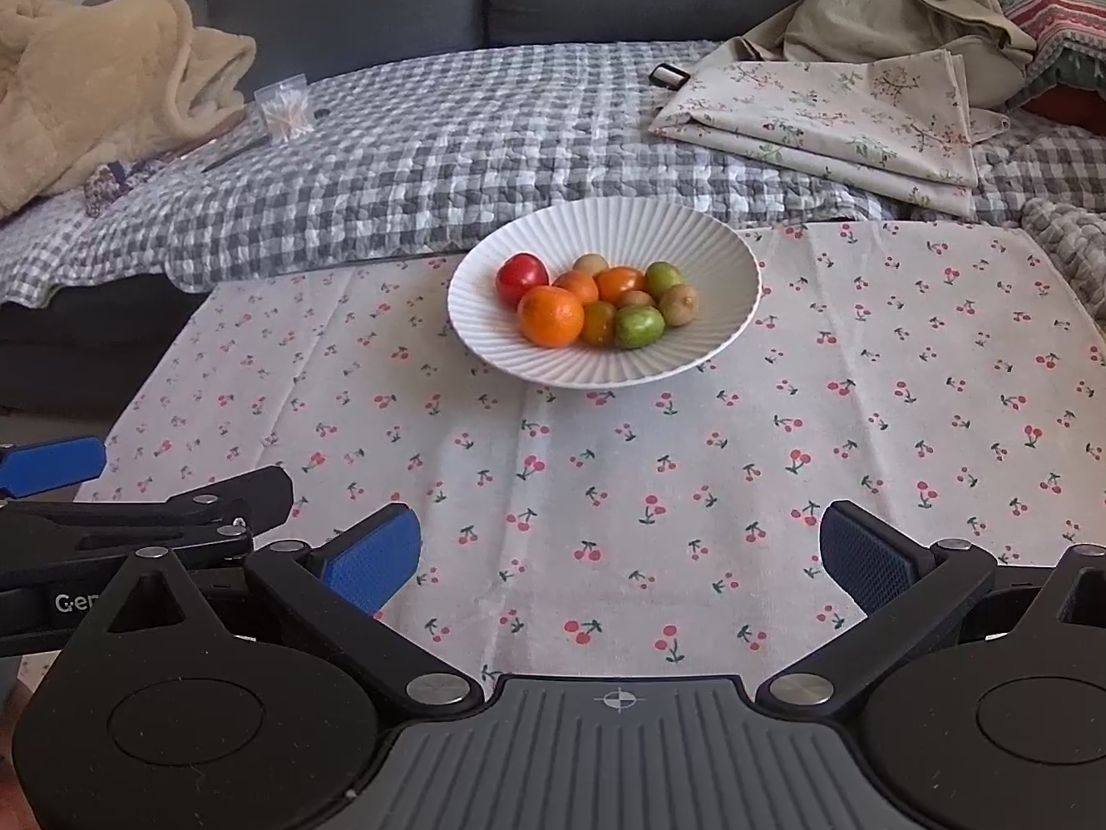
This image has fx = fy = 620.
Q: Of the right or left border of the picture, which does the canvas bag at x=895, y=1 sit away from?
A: Left.
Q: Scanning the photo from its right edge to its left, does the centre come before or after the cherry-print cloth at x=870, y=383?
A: After.
